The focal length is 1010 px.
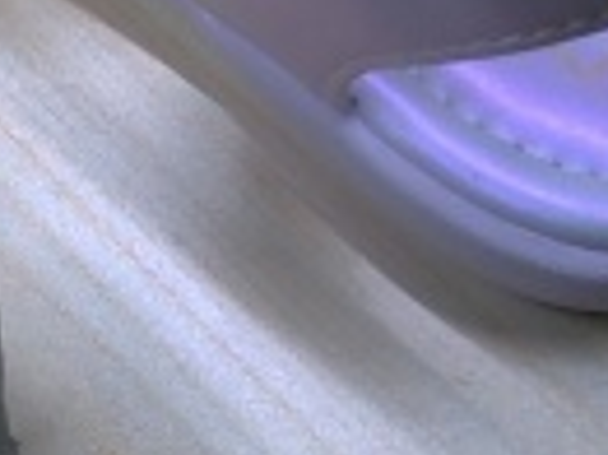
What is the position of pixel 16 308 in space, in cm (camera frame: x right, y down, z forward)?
(-3.1, 0.9, 11.0)

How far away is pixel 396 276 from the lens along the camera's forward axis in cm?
11.0

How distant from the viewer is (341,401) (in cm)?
10.3

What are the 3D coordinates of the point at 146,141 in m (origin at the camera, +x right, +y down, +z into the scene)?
(-0.019, -0.010, 0.119)

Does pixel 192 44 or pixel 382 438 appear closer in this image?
pixel 382 438

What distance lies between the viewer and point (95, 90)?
0.12 m

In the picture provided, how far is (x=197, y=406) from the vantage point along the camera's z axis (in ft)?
0.34

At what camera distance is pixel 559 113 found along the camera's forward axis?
0.10m

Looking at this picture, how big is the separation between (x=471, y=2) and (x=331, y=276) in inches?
1.67

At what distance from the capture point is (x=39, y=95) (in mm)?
123

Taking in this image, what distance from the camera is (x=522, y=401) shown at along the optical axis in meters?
0.10

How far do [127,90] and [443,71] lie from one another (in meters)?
0.04

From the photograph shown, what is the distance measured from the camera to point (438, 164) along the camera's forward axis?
3.95 inches

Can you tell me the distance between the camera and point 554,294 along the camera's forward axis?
0.10m

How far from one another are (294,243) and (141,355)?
0.068 feet

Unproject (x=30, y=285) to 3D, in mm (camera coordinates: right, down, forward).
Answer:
(-30, 6, 111)

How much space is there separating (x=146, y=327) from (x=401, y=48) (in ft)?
0.14

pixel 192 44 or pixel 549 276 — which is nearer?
pixel 549 276
